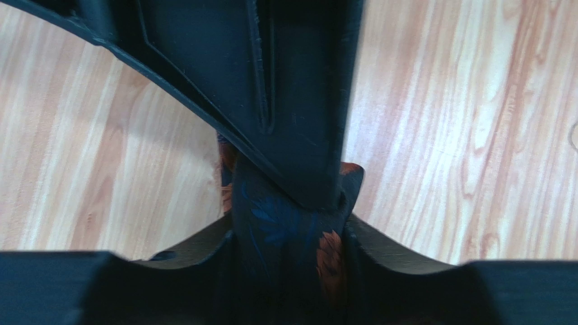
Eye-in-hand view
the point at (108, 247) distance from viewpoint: 0.16 m
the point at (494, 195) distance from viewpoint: 0.16 m
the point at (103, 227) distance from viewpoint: 0.16 m
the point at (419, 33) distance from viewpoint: 0.16 m
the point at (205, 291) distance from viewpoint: 0.07 m
